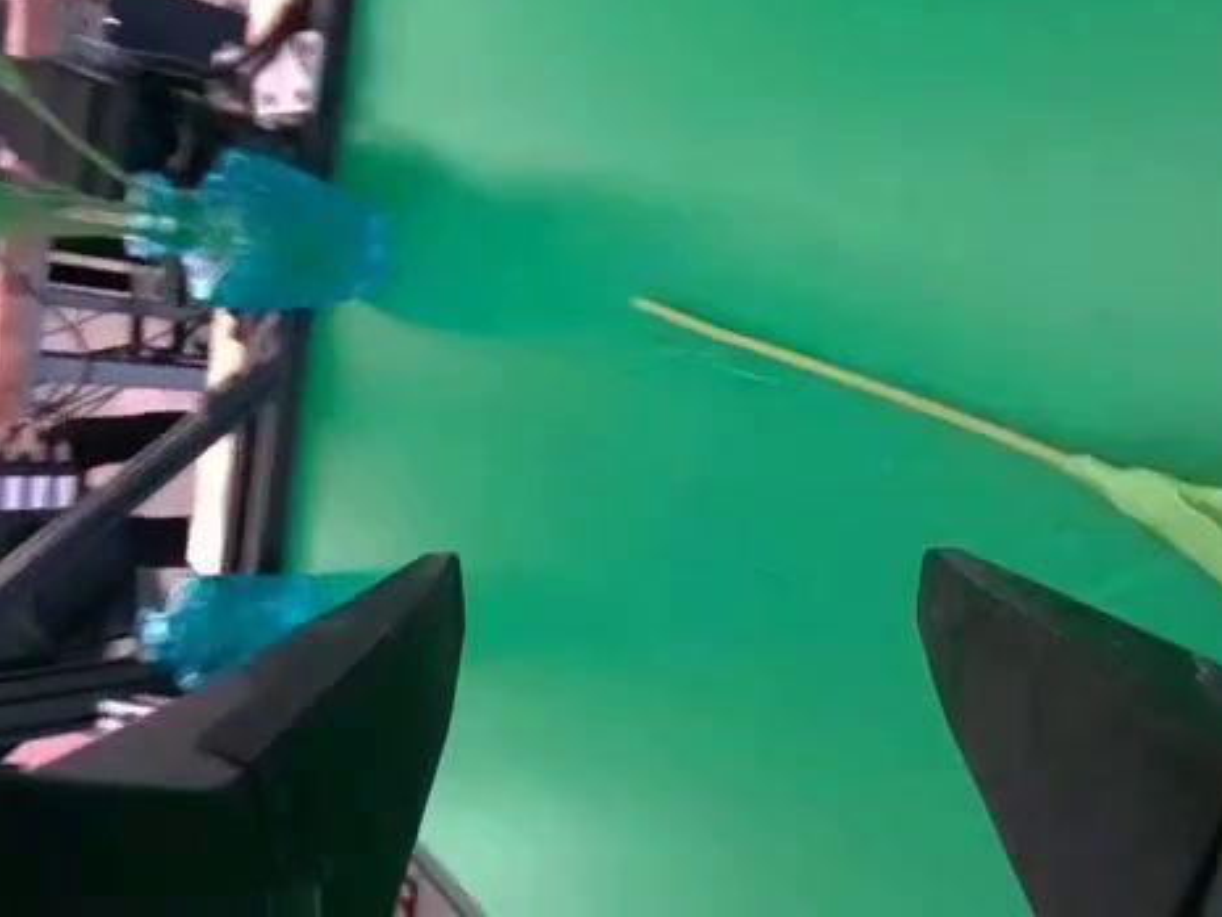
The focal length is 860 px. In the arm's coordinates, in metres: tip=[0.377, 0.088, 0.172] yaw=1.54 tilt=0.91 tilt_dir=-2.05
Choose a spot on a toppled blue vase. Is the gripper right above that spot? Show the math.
Toppled blue vase: at (279, 245)
Spot straight below the gripper: (1156, 504)
Offset right in the image ~ -0.398 m
Offset up in the image ~ 0.118 m
Image right, in the arm's axes = (cos(yaw), sin(yaw)) = (cos(1.54), sin(1.54)) = (0.031, 1.000)
Image up, in the arm's axes = (-sin(yaw), cos(yaw)) = (-1.000, 0.031)
Move = offset right * image right + offset up * image up = -0.398 * (0.031, 1.000) + 0.118 * (-1.000, 0.031) = (-0.130, -0.394) m
Goal = tip + move = (0.377, 0.088) + (-0.130, -0.394) = (0.247, -0.306) m
Distance to move = sqrt((-0.130)**2 + (-0.394)**2) = 0.415 m
Lined up (within 0.02 m)? 0.415 >= 0.02, so no
